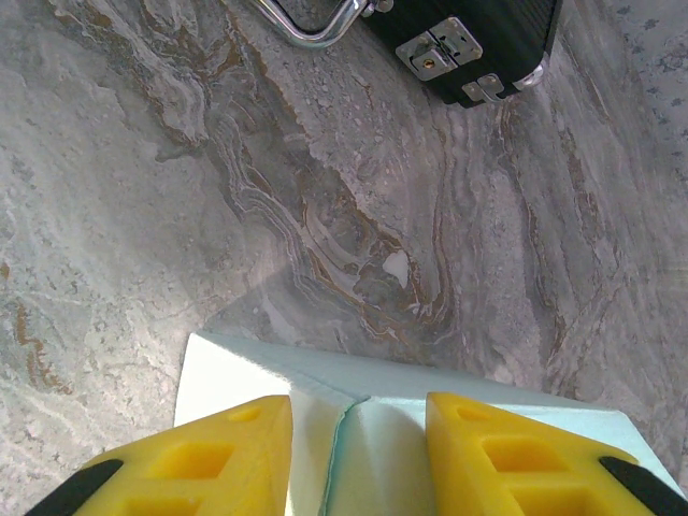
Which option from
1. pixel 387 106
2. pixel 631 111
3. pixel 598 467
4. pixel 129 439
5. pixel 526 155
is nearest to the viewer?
pixel 598 467

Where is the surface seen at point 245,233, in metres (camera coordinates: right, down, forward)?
(-0.045, -0.011, 0.184)

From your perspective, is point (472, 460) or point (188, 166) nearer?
point (472, 460)

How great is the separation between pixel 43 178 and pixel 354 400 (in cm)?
12.9

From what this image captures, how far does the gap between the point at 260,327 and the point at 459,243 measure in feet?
0.484

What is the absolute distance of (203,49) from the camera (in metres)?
0.173

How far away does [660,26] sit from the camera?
46.9cm

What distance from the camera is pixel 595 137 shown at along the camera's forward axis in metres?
0.408

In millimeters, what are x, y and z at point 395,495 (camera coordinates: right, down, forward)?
(8, 42, 75)

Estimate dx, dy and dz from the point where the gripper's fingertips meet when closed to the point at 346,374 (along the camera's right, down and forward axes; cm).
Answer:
(-0.2, -0.1, 3.1)

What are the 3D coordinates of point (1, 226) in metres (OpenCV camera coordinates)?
(-0.111, -0.010, 0.133)

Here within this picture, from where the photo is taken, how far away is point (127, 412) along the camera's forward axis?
15.4 centimetres

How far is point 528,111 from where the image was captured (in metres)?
0.332

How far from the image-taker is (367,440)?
7.9cm

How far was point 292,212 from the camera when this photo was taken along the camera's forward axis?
0.652ft

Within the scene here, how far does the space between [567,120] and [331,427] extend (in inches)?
15.09

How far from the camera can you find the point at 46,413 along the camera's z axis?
139mm

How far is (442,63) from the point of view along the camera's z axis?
0.216 metres

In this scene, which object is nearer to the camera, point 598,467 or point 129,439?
point 598,467

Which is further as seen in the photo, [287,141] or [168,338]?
[287,141]

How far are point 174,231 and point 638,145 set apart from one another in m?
0.525

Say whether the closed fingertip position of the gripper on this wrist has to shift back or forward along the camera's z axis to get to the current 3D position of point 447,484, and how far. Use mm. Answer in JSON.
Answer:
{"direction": "back", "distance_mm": 20}

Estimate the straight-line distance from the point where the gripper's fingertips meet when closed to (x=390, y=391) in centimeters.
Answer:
1.1

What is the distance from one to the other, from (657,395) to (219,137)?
0.585 metres

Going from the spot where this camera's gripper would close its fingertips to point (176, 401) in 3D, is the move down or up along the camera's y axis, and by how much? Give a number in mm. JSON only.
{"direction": "down", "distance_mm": 21}

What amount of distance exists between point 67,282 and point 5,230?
2.4 centimetres

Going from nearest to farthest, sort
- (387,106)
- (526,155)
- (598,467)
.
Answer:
(598,467) → (387,106) → (526,155)
